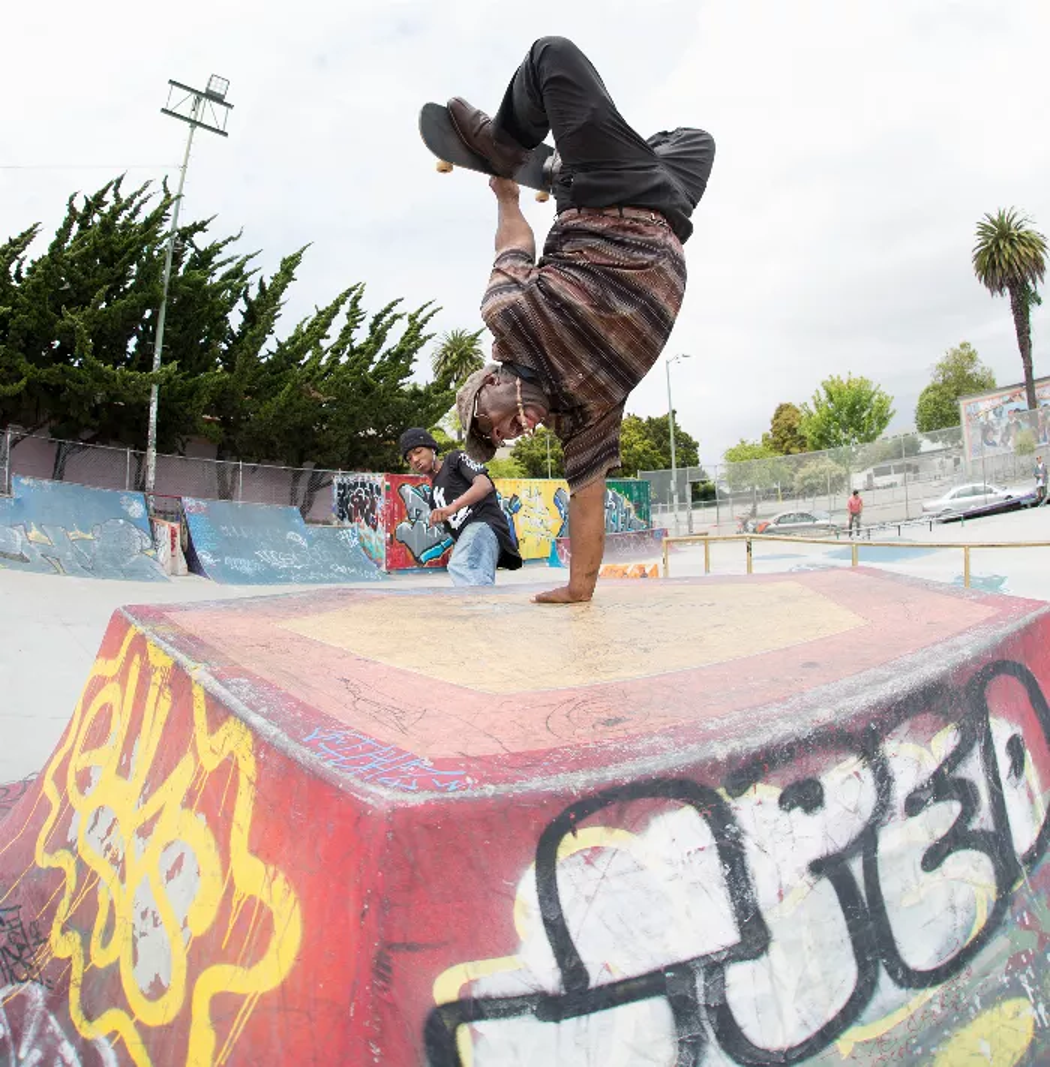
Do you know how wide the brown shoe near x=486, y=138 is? 0.3 feet.
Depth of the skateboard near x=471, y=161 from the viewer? 10.8 feet.
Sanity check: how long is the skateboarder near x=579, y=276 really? 5.2 feet.
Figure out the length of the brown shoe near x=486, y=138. 1.0 feet.
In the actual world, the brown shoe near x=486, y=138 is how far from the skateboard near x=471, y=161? 0.3 feet.
